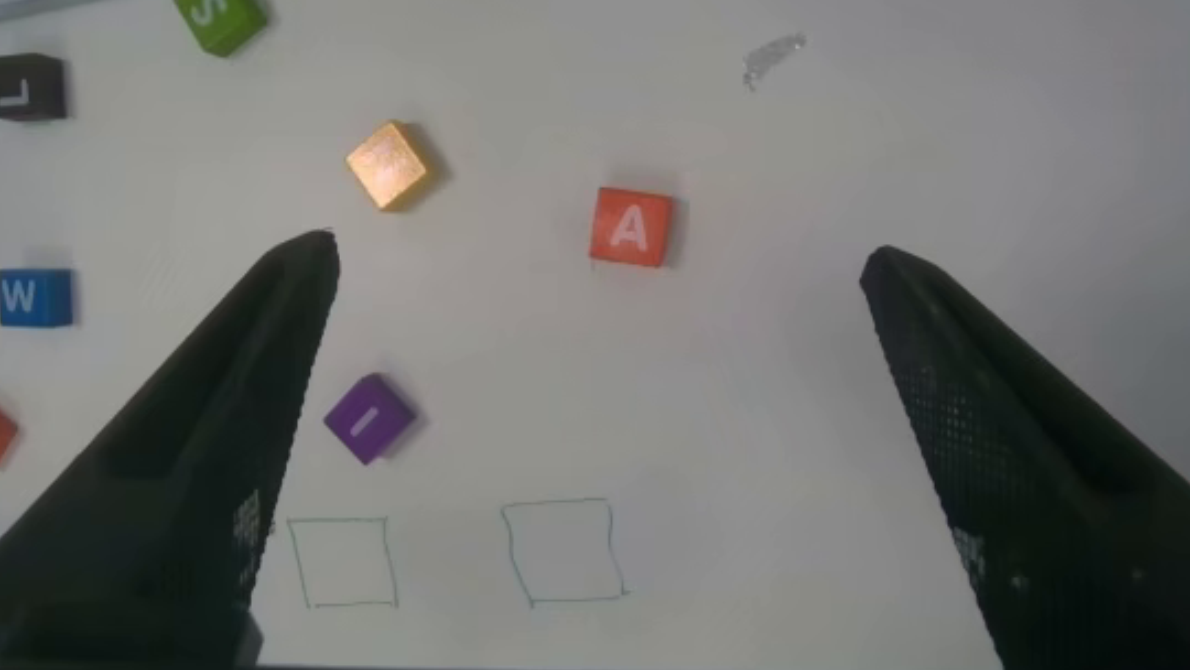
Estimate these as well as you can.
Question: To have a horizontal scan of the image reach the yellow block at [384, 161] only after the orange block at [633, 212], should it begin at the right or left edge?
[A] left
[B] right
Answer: B

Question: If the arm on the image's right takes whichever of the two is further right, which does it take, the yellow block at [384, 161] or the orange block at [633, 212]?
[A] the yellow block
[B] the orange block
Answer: B

